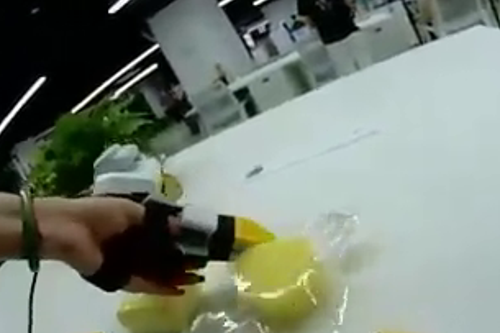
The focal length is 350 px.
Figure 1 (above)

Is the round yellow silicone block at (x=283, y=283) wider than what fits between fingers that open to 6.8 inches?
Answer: no
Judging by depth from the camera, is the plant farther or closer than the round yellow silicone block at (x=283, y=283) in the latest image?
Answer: farther
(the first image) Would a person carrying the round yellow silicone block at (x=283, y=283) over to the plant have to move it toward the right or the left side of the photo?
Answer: left
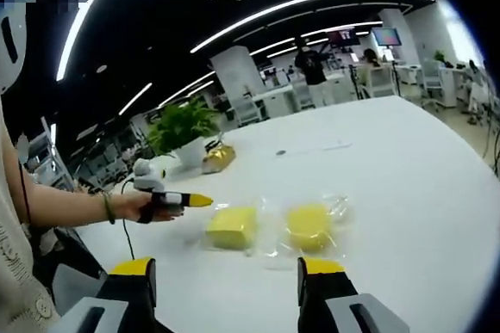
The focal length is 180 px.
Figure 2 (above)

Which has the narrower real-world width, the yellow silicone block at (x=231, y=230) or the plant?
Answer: the yellow silicone block
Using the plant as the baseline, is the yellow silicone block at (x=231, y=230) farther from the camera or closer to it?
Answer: closer
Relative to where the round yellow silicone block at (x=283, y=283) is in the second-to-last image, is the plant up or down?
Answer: up
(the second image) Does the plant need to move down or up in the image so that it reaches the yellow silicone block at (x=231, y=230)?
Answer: down
